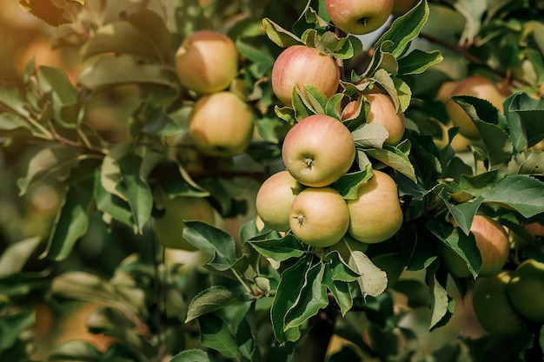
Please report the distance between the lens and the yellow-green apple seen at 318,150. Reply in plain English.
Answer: That's 915mm.
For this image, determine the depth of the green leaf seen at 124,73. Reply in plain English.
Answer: About 1302mm.
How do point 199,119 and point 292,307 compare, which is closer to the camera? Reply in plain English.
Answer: It looks like point 292,307 is nearer.
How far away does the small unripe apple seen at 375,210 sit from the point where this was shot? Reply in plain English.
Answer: 949mm from the camera.
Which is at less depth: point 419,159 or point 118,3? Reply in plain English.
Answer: The closer one is point 419,159.
